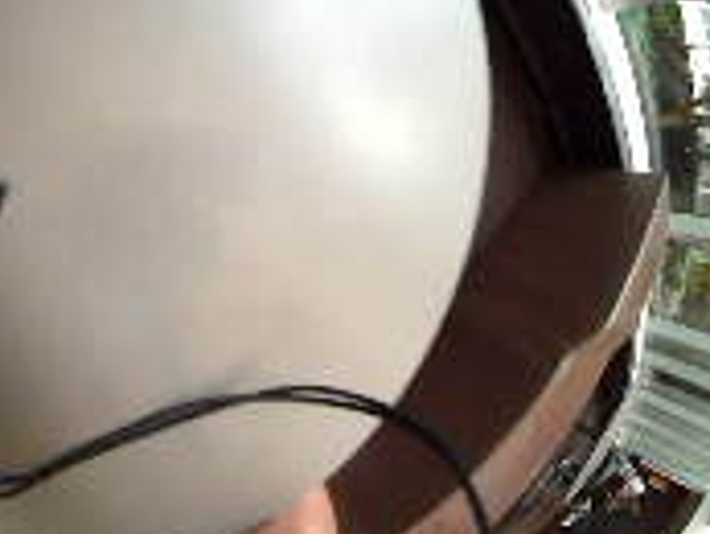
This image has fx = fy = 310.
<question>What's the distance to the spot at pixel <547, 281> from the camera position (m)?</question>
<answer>Its depth is about 0.739 meters.</answer>
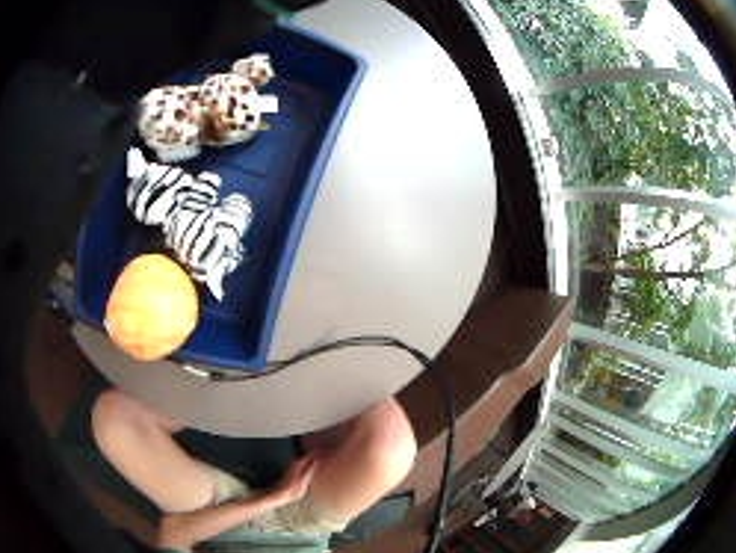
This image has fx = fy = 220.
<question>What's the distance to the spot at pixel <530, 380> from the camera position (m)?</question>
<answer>Its depth is about 0.870 meters.</answer>
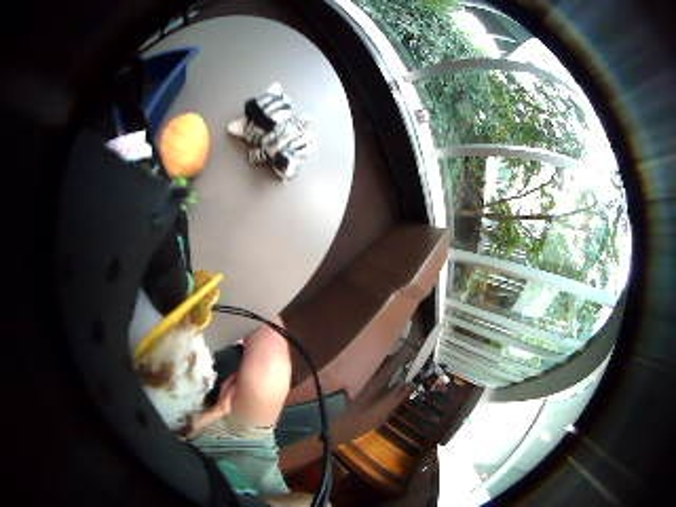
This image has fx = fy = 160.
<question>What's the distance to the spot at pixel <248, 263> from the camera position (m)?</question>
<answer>Its depth is about 0.292 meters.</answer>
